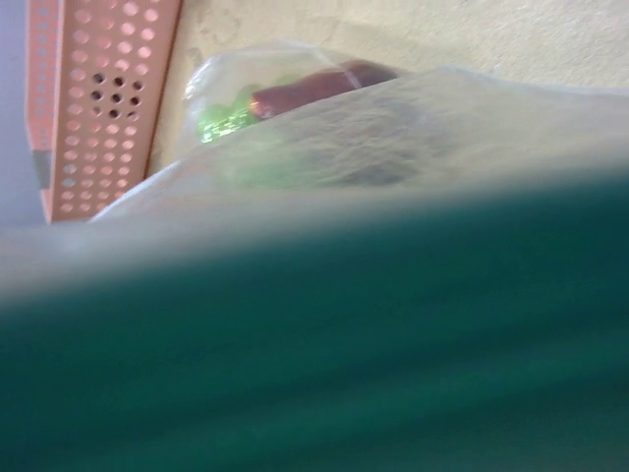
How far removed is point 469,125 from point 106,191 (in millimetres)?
367

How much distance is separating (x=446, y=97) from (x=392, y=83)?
25 millimetres

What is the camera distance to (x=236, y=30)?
0.847 ft

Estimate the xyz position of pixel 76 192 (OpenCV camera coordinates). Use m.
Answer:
(-0.237, -0.047, 0.369)

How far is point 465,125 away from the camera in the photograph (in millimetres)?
140

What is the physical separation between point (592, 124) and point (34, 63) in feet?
1.827

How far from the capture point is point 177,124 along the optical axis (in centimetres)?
33.9

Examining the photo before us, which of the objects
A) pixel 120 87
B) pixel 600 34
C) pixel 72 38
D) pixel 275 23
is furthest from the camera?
pixel 120 87

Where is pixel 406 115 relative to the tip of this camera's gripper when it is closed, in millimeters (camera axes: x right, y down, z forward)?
(35, -66, 5)

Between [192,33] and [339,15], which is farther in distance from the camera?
[192,33]

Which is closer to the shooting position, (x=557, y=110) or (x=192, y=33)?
(x=557, y=110)

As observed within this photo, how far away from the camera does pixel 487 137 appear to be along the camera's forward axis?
13.4cm

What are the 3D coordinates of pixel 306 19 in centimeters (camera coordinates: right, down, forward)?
(-0.8, -11.9, 20.5)

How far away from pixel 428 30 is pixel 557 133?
0.220ft

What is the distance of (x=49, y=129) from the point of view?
48.4 centimetres

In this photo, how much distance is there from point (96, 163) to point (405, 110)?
323 mm

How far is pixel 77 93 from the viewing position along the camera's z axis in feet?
1.032

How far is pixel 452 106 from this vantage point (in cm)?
14.4

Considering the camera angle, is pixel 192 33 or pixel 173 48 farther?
pixel 173 48

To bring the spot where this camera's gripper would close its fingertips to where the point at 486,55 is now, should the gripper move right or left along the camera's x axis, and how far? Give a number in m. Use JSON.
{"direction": "right", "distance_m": 0.060}

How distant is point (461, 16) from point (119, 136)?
0.324 m

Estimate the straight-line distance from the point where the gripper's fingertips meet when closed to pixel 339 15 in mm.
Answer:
132

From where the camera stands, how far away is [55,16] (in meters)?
0.424

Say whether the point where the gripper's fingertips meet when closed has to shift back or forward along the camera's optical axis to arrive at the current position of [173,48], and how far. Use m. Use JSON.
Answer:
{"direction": "forward", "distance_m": 0.187}

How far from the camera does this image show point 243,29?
0.252 meters

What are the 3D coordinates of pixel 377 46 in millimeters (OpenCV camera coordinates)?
(25, -86, 170)

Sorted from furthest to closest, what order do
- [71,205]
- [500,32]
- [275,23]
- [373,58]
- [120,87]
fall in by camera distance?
1. [71,205]
2. [120,87]
3. [275,23]
4. [373,58]
5. [500,32]
